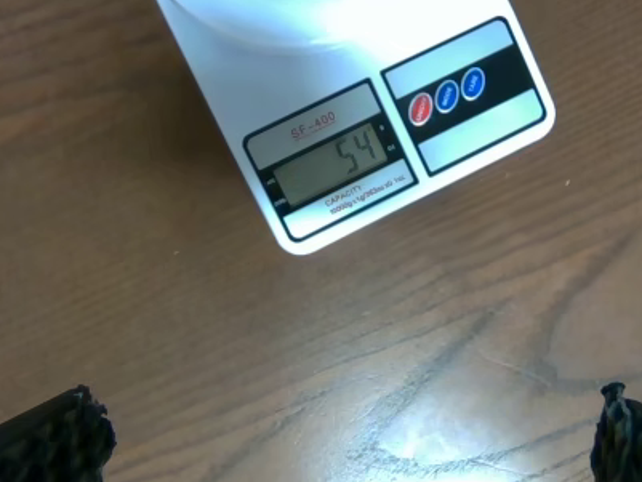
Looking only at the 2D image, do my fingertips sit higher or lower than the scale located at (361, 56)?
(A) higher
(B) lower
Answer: (B) lower
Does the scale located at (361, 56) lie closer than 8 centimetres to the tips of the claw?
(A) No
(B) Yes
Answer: (A) No
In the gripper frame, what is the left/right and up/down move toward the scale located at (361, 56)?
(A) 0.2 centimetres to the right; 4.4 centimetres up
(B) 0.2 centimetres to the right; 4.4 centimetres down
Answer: (A) 0.2 centimetres to the right; 4.4 centimetres up
